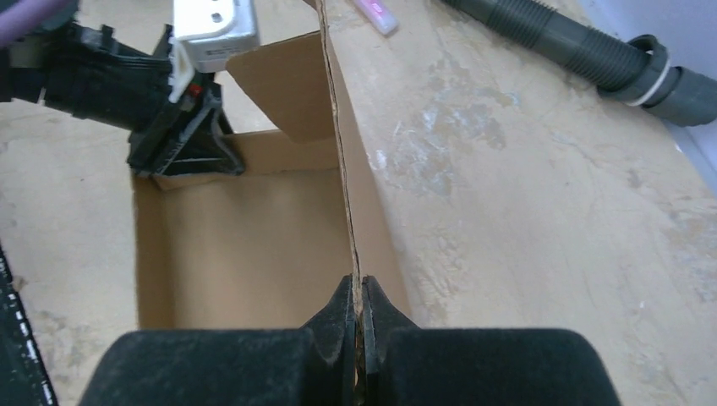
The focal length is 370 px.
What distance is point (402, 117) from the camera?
1.349ft

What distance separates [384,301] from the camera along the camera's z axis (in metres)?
0.110

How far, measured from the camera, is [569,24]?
0.387 m

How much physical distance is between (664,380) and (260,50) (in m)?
0.477

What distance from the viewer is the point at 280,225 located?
380mm

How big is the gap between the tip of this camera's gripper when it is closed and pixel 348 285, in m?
0.021

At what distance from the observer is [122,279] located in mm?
370

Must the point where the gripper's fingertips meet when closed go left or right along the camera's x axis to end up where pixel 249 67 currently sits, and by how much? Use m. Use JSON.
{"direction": "left", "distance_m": 0.069}

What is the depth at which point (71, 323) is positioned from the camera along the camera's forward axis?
1.184 feet

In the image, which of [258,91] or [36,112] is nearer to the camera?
[258,91]

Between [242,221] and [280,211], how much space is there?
1.59 inches

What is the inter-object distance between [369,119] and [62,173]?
0.335 metres

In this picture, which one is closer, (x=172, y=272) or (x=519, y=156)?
(x=172, y=272)

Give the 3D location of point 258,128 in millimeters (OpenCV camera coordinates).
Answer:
(-118, -88, 404)

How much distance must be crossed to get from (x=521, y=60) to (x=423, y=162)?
17.5 centimetres

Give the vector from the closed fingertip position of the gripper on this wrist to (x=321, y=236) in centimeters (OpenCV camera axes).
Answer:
(-4.3, 0.3, 23.0)

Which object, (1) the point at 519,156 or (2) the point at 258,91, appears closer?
(2) the point at 258,91

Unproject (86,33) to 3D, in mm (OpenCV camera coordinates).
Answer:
(-170, -106, 220)

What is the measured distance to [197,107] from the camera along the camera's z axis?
0.259m

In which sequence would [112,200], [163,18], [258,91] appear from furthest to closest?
[163,18] > [112,200] > [258,91]

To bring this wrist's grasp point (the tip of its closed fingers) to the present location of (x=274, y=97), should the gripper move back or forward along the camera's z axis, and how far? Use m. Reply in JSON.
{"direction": "forward", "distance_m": 0.106}

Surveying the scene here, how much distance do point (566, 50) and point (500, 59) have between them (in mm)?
68

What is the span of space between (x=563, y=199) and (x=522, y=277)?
9.9 cm

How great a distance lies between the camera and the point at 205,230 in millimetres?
378

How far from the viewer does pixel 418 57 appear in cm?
42.6

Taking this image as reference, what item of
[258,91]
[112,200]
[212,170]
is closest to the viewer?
[258,91]

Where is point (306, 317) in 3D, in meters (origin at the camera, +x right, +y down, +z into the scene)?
(-0.059, 0.108, 0.364)
